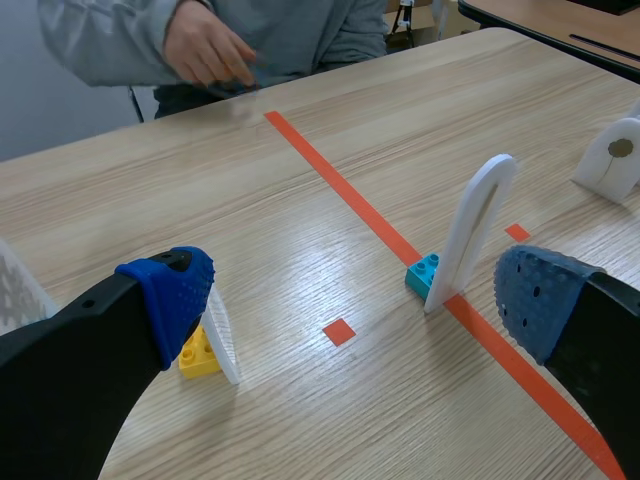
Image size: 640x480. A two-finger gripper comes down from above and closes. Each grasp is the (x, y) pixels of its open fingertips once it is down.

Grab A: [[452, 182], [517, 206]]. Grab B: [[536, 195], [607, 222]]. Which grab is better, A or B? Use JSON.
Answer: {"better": "A", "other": "misses"}

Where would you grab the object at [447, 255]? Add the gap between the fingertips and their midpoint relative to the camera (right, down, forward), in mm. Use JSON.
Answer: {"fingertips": [[463, 181], [505, 209]], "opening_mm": 33, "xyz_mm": [104, -35, 255]}

